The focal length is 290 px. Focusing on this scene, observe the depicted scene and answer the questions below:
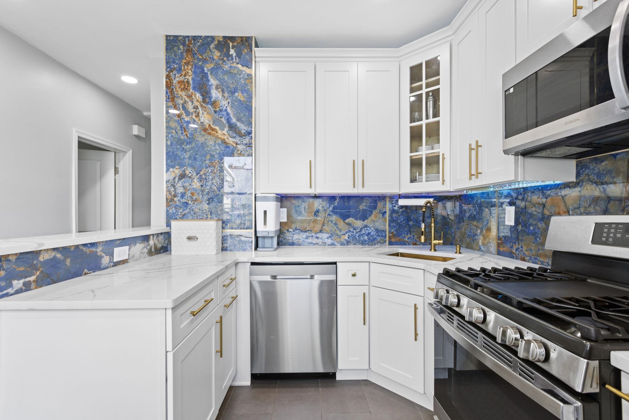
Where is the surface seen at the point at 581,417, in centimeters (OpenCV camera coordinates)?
(60, 47, 66)

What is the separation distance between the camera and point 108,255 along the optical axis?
1690 mm

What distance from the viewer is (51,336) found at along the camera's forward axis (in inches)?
42.7

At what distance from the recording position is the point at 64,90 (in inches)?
114

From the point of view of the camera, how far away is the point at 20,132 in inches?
95.5

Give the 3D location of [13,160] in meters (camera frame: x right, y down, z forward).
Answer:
(-2.42, -0.40, 2.36)

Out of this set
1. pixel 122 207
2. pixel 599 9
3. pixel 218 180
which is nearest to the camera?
pixel 599 9

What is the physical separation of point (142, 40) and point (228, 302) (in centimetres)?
225

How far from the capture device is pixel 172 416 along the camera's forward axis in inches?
43.5

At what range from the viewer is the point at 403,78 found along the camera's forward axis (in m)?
2.36

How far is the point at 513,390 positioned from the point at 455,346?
36 cm

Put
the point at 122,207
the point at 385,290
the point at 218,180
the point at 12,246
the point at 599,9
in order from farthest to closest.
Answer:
the point at 122,207
the point at 218,180
the point at 385,290
the point at 12,246
the point at 599,9

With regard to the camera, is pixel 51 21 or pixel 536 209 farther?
pixel 51 21

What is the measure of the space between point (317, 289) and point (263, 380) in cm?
79

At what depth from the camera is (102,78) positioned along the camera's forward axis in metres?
3.17

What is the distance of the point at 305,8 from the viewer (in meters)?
2.05

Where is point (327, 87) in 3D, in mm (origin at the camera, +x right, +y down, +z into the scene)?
(105, -1002, 2410)

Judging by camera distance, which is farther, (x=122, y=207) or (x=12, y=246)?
(x=122, y=207)

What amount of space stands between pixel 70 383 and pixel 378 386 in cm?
181

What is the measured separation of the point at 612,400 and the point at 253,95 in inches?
98.4

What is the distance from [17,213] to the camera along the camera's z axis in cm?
239

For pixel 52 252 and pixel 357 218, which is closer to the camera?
pixel 52 252

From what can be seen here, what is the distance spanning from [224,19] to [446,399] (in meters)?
2.73
